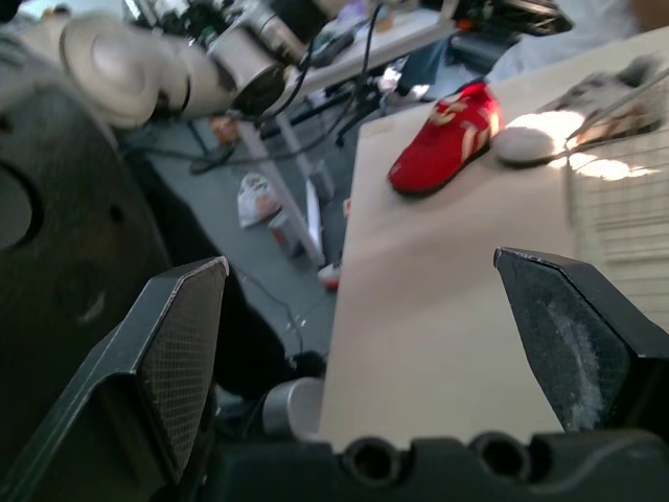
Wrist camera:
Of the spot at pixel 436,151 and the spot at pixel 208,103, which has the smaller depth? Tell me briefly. Looks like the spot at pixel 208,103.
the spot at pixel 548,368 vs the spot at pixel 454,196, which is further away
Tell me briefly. It's the spot at pixel 454,196.
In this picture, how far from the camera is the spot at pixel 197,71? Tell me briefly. Maybe 34.9cm.
